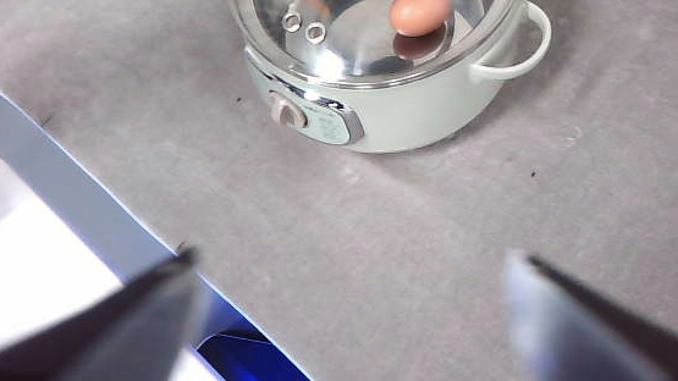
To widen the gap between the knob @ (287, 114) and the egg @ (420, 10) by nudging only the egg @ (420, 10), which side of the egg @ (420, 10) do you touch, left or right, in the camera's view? Left
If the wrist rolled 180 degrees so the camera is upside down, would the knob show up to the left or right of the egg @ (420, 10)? Right
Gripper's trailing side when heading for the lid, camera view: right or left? Right
